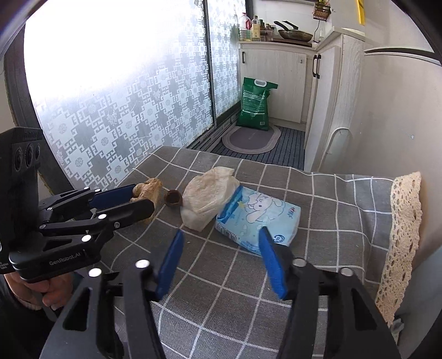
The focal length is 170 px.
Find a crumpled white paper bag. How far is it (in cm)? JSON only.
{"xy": [208, 197], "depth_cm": 17.2}
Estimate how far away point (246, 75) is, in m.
1.13
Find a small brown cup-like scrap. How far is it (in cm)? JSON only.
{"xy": [174, 199], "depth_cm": 19.2}
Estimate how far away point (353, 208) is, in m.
0.15
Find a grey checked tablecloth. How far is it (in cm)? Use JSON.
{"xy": [317, 221], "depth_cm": 15.5}
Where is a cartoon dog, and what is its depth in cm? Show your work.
Location: (263, 205)
Edge pixels: (246, 208), (283, 208)
Size in pixels = 283 - 246 = 37 px
Actual size ≈ 3.7 cm
Distance = focal length · actual size / size in pixels = 170 · 3.7 / 37 = 17.0 cm
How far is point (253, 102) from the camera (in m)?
1.18
